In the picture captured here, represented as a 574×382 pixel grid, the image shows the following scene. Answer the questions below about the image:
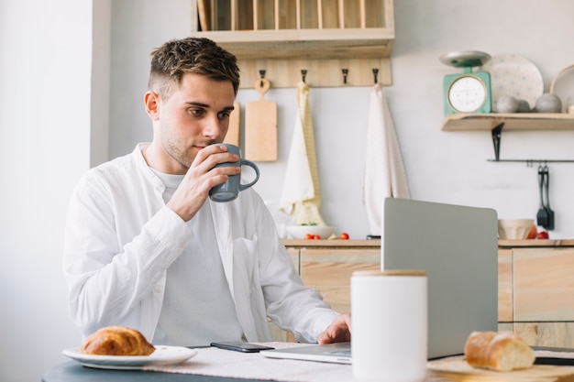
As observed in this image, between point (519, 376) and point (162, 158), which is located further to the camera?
point (162, 158)

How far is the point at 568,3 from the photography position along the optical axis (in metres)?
3.46

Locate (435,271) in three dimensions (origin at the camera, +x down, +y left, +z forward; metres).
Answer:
(0.12, -0.22, 1.07)

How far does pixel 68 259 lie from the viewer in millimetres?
1514

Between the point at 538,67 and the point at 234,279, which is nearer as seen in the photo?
the point at 234,279

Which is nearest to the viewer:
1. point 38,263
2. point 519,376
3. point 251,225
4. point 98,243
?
point 519,376

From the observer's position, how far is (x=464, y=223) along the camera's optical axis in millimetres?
1152

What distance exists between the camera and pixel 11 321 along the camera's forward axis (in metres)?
2.99

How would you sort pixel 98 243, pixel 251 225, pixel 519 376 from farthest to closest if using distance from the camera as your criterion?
pixel 251 225 > pixel 98 243 > pixel 519 376

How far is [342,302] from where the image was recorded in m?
2.82

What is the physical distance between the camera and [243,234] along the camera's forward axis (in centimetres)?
185

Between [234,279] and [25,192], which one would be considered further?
[25,192]

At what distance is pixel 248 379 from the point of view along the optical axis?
2.95ft

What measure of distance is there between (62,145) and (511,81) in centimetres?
205

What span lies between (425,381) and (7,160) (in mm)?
2574

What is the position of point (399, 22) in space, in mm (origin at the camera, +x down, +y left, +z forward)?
(-811, -540, 3471)

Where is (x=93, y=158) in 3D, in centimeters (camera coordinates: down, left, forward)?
(-14, 84, 314)

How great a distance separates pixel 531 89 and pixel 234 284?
86.7 inches

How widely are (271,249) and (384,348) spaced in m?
1.10

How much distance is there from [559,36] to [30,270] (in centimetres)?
263

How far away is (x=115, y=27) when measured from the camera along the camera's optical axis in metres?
3.52

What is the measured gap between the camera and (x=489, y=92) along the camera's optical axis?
3.20 m

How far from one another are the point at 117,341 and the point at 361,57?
104 inches
